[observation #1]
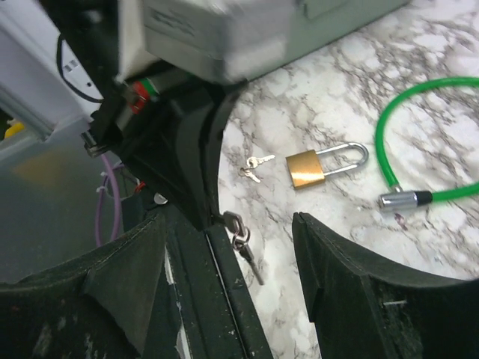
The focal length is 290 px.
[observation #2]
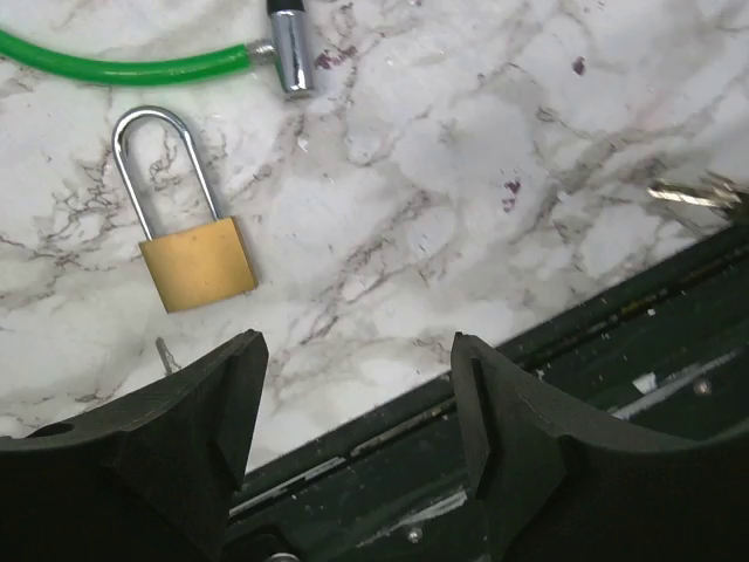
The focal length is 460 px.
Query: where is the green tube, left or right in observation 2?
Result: Left.
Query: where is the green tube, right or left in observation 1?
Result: Right.
